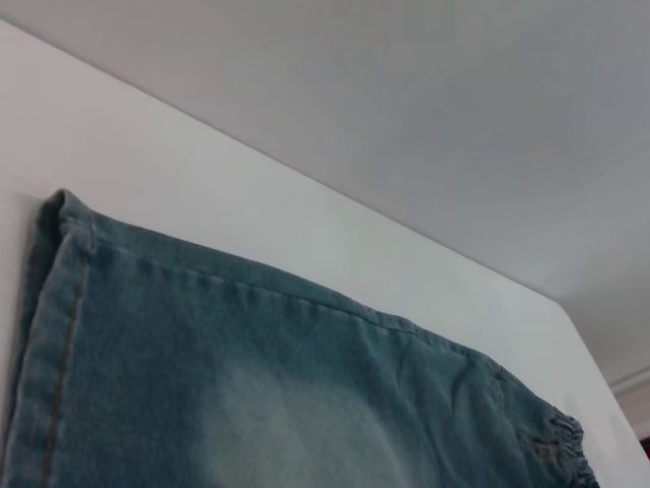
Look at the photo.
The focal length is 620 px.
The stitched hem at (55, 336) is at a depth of 23.5 centimetres.
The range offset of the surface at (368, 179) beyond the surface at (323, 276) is 8.7 centimetres.
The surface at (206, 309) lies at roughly 30.8 centimetres from the camera.
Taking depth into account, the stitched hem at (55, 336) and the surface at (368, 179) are 31.7 centimetres apart.
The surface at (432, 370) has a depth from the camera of 44.7 centimetres.
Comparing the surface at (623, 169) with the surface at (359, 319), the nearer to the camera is the surface at (359, 319).
